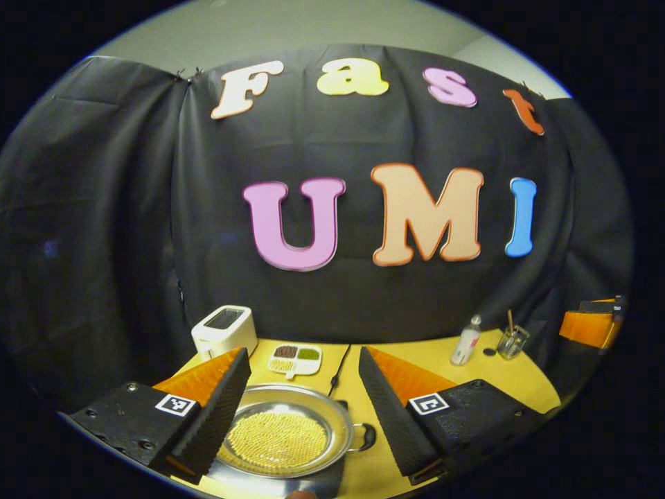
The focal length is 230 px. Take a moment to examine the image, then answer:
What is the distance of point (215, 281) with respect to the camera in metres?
0.689

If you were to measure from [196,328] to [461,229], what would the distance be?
0.822 m

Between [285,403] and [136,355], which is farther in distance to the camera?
[136,355]

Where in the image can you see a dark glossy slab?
[323, 479]

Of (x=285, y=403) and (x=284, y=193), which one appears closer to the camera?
(x=285, y=403)

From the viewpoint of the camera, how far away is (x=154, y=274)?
61.0 cm

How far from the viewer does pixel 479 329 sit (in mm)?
489

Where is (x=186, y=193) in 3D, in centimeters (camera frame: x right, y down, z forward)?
(-51.6, -23.7, 64.6)

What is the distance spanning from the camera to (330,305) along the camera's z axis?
66.5cm

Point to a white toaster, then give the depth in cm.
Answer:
[224,329], 52.5 cm

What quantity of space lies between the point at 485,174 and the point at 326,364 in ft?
2.705

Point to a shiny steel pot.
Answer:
[283,433]

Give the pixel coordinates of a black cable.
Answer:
(336, 377)

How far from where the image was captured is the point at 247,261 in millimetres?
662

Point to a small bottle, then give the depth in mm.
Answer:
[465,341], 492 mm

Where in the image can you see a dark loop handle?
(366, 436)

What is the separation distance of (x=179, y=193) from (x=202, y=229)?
0.644 feet

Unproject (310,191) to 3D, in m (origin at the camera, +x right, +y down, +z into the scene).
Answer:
(-0.057, -0.179, 0.582)

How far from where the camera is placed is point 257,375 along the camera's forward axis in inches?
20.32

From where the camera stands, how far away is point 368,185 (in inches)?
22.26

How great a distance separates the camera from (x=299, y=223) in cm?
61.9

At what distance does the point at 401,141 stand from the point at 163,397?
0.677 m

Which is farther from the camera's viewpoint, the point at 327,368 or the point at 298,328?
the point at 298,328
